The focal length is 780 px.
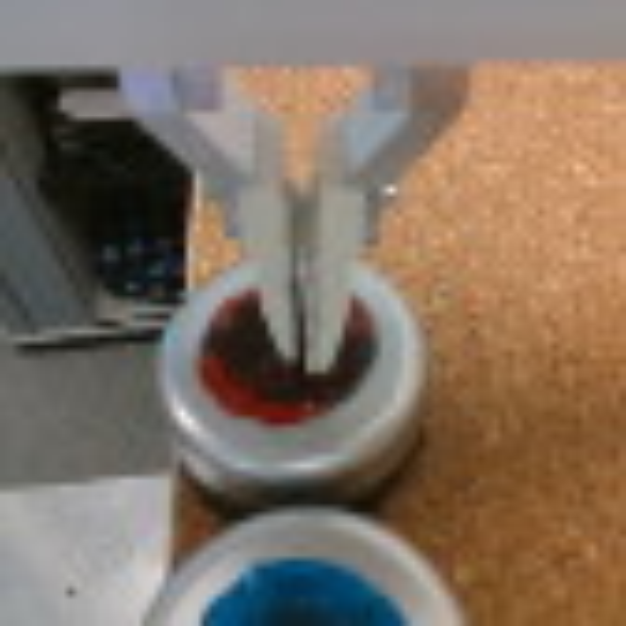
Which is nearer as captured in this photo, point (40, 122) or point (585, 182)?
point (585, 182)

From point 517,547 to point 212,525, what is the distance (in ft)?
0.257

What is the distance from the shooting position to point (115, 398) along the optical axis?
70.80 inches

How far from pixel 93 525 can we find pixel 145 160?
1054mm

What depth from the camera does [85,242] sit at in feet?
5.881

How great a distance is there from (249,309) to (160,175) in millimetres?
1431

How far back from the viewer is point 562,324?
0.766 feet

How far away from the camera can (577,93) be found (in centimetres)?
29.3

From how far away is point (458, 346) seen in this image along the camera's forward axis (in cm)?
23.3

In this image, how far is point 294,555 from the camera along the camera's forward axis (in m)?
0.160

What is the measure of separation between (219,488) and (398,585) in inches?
2.08

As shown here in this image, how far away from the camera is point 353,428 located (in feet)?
0.592

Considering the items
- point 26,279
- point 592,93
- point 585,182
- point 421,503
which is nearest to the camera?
point 421,503

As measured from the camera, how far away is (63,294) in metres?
1.733

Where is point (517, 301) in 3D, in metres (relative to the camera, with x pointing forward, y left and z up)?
(0.240, -0.060, 0.004)

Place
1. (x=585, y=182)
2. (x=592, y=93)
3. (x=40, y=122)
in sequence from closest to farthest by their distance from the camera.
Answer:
1. (x=585, y=182)
2. (x=592, y=93)
3. (x=40, y=122)

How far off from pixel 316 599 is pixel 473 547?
2.40 inches

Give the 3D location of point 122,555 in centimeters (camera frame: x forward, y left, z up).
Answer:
(64.0, 16.0, -19.6)

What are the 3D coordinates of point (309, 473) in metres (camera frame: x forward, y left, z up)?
(0.178, 0.003, -0.036)

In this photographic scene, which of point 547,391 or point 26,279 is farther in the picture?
point 26,279

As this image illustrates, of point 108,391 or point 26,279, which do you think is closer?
point 26,279

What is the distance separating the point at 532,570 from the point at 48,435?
171.4 centimetres

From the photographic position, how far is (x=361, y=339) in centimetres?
19.1
